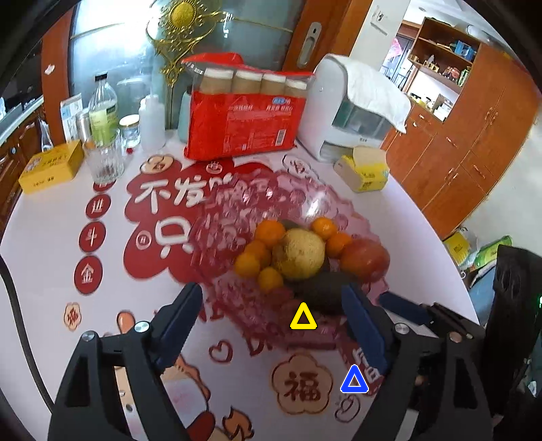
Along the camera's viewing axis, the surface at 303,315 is 0.220 m out.
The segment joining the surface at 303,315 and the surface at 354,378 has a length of 0.140 m.
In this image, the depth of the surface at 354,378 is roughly 0.222 m.
